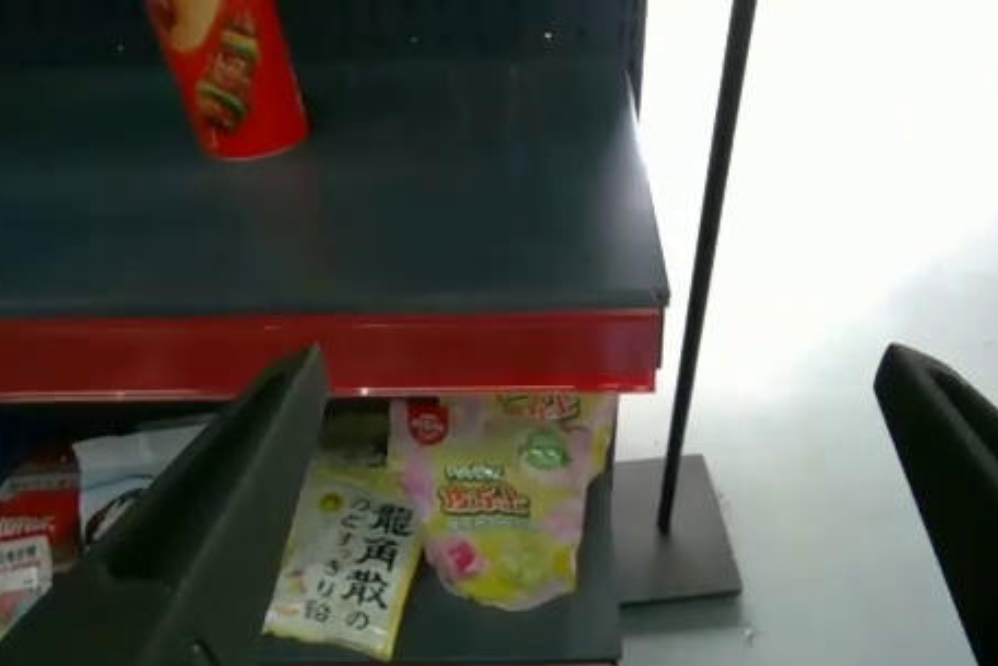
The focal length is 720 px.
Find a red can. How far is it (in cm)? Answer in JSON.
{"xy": [237, 64], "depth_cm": 39.8}
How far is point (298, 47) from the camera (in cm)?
54.5
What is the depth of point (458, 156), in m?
0.438
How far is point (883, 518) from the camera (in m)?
1.328
